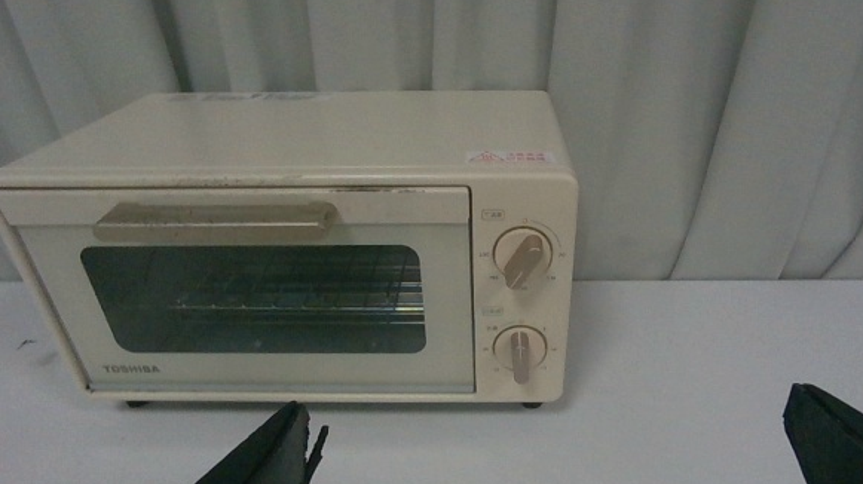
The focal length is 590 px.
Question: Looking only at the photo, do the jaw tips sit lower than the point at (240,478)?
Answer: no

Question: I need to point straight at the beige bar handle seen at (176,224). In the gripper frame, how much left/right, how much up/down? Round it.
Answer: left by 18 centimetres, down by 7 centimetres

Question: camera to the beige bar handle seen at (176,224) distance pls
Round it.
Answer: 33 centimetres

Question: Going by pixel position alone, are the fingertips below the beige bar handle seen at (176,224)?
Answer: yes

